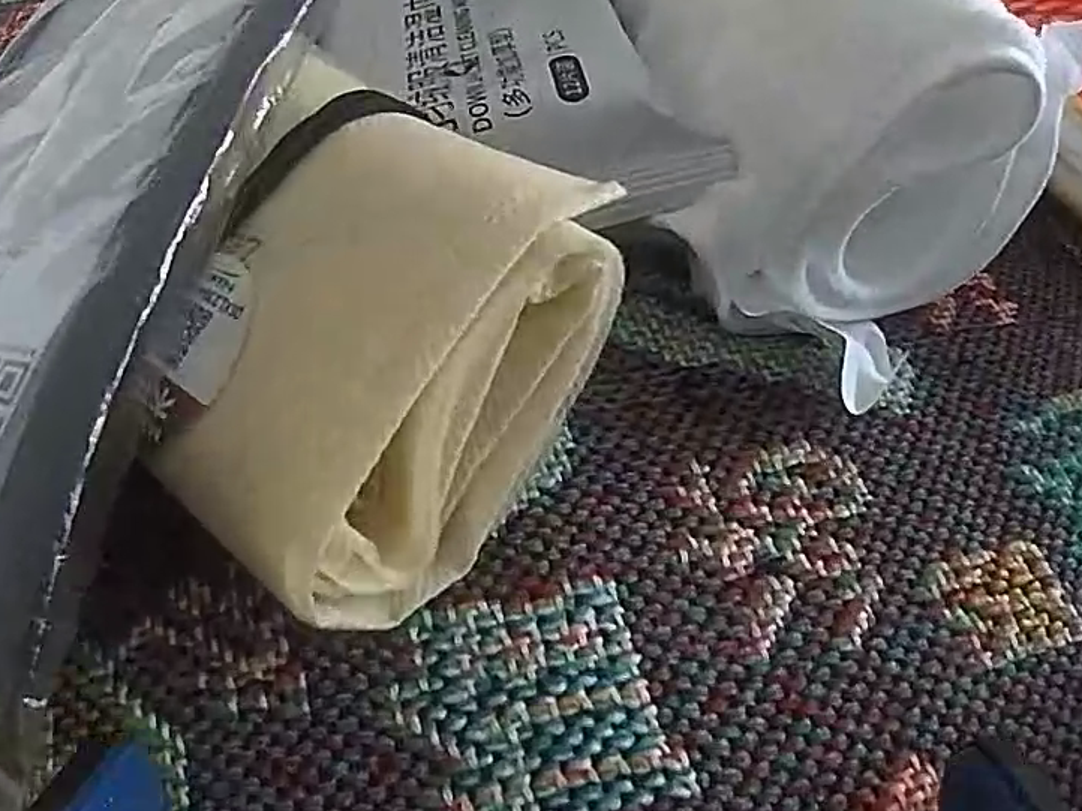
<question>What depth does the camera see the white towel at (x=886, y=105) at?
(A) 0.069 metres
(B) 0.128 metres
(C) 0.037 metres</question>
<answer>(B) 0.128 metres</answer>
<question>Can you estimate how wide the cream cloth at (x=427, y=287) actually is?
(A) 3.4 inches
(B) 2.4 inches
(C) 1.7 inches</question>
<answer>(C) 1.7 inches</answer>
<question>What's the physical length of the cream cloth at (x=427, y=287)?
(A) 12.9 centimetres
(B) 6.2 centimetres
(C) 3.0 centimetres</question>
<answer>(B) 6.2 centimetres</answer>
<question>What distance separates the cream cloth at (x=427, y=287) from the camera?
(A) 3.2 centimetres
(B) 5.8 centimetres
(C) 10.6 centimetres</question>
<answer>(C) 10.6 centimetres</answer>
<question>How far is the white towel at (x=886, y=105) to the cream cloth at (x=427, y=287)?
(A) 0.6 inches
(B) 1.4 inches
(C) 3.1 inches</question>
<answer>(C) 3.1 inches</answer>
